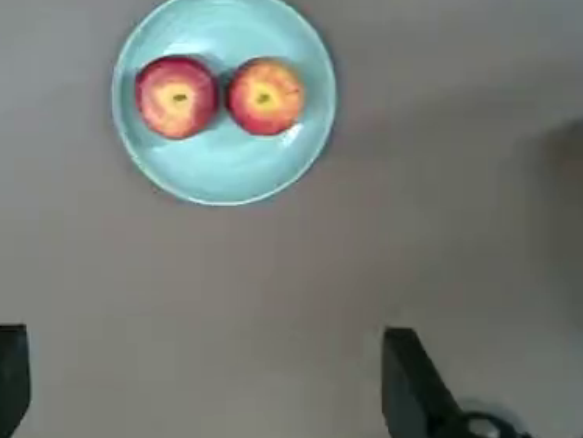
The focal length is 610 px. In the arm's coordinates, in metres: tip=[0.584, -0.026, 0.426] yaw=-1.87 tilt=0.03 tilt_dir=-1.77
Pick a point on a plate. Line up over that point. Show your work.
Plate: at (226, 170)
Going straight down, the gripper lands at: (227, 140)
Offset right in the picture ≈ 0.000 m
Offset up in the picture ≈ -0.029 m
Picture right, in the arm's axes = (cos(yaw), sin(yaw)) = (cos(-1.87), sin(-1.87)) = (-0.295, -0.956)
Picture up, in the arm's axes = (-sin(yaw), cos(yaw)) = (0.956, -0.295)
Move = offset right × picture right + offset up × picture up = 0.000 × (-0.295, -0.956) + (-0.029) × (0.956, -0.295) = (-0.028, 0.009) m
New position = tip + move = (0.584, -0.026) + (-0.028, 0.009) = (0.556, -0.017) m
Length of the move = √((-0.028)² + 0.009²) = 0.029 m
Lined up before the move (within 0.02 m)? 0.029 ≥ 0.02, so no
